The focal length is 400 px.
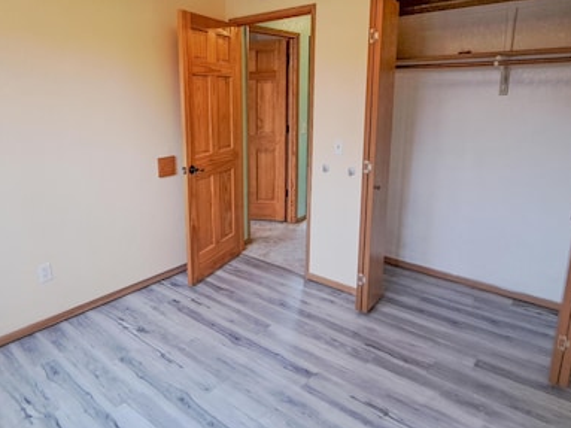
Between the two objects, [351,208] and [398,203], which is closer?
[351,208]

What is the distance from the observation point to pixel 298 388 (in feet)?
7.10

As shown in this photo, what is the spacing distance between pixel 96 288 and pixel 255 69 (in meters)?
2.94

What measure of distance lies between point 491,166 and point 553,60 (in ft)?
2.57

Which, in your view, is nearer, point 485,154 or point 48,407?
point 48,407

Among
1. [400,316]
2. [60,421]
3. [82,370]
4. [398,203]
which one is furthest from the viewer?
[398,203]

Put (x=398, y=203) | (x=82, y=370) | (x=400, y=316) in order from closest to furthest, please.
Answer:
1. (x=82, y=370)
2. (x=400, y=316)
3. (x=398, y=203)

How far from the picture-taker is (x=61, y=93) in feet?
7.44

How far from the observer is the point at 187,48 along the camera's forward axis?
2.66 m

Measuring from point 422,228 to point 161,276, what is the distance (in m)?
2.21

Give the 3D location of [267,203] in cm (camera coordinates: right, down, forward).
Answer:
(-25, -15, 486)

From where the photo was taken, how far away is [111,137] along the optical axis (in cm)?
260

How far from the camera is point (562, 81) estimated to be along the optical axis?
8.97 feet

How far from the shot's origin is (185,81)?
2693 millimetres

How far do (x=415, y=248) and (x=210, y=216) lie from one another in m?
1.76

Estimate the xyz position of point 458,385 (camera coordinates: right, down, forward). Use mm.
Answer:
(866, 867, 2273)

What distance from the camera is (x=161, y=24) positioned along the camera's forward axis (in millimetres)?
2743

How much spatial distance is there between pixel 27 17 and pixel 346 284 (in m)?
2.79

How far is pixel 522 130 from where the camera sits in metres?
2.92

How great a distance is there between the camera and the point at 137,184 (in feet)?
9.41

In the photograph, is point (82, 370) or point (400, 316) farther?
point (400, 316)

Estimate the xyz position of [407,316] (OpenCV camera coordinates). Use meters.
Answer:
(0.80, 0.68, 2.89)

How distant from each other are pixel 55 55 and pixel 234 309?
2049mm
